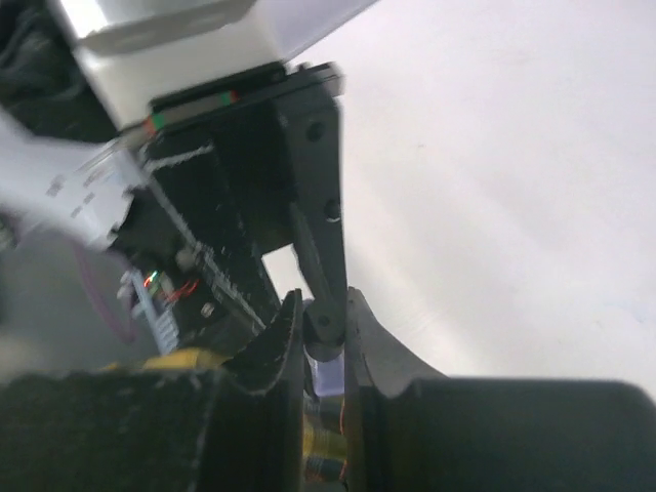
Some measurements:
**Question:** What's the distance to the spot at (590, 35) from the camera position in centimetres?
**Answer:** Its depth is about 54.5 cm.

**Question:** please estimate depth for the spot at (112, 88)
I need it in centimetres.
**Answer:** Its depth is about 12.4 cm.

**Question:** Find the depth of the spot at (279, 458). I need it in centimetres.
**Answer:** About 6.4 cm from the camera.

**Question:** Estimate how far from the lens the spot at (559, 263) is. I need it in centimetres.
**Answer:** The spot at (559, 263) sits about 43.6 cm away.

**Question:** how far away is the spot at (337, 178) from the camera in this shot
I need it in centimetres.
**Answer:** I'd say 15.6 cm.

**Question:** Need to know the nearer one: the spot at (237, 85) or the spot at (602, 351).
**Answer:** Going with the spot at (237, 85).

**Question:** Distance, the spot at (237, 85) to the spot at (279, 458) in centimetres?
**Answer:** It comes to 12.1 cm.

